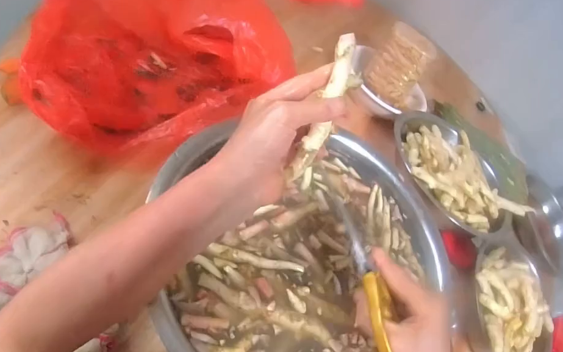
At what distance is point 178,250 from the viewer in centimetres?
28.0

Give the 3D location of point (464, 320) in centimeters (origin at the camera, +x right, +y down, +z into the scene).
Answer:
(32.5, 22.5, 55.7)

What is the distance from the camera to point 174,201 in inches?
10.91

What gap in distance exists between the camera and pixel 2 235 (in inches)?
14.13

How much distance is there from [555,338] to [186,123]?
55.43 inches

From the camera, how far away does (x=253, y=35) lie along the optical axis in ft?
1.496

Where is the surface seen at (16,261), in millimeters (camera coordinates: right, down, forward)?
(-286, 81, 326)

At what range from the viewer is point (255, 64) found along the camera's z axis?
1.434 ft

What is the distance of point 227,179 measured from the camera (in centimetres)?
28.6

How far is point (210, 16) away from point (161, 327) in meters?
0.387

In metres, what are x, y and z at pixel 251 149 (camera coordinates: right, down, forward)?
(-0.023, -0.021, 0.293)

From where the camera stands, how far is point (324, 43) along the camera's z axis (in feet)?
2.829

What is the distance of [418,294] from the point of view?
291 mm

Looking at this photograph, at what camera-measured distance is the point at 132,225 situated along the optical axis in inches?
10.48
